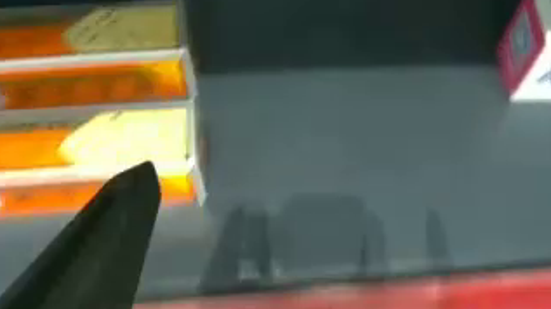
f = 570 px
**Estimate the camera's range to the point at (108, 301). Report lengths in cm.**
10.3cm.

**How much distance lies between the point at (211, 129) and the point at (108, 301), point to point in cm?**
23.5cm.

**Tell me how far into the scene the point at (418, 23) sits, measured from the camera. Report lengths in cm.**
37.3cm.

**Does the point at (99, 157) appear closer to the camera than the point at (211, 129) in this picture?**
Yes.

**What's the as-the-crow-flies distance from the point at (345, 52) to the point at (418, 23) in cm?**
5.5cm.

